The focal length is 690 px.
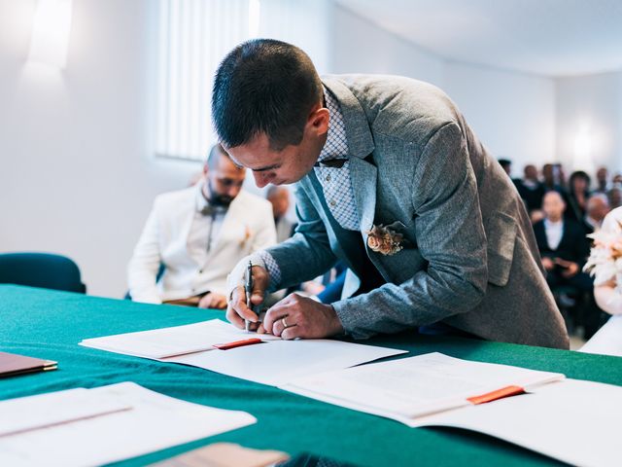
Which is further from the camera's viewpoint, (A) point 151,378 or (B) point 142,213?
(B) point 142,213

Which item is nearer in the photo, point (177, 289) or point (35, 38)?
point (177, 289)

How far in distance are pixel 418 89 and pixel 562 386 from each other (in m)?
0.75

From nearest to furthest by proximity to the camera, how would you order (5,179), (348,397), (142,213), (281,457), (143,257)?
(281,457)
(348,397)
(143,257)
(5,179)
(142,213)

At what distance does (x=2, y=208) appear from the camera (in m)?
4.40

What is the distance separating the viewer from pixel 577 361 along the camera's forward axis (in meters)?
1.24

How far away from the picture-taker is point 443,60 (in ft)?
36.8

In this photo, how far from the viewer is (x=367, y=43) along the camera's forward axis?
8766 millimetres

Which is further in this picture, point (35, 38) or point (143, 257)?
point (35, 38)

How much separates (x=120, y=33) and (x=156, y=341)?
4.27 m

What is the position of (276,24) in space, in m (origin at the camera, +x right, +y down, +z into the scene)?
(-0.34, -2.05, 6.83)

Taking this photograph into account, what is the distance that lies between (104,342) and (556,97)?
12.8m

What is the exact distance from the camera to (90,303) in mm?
1994

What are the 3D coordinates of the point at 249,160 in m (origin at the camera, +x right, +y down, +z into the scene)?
(-0.12, -0.15, 1.39)

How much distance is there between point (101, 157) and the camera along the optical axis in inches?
201

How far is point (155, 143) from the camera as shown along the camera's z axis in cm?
561

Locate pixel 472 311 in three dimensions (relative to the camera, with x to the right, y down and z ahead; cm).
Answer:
(37, 18, 159)

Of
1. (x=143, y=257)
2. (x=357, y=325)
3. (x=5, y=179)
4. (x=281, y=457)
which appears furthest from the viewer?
(x=5, y=179)

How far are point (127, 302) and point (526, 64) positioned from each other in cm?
1092

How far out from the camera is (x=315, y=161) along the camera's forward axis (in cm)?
151

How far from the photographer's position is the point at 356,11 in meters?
8.38

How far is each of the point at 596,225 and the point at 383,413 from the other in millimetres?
6642

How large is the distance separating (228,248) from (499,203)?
202 cm
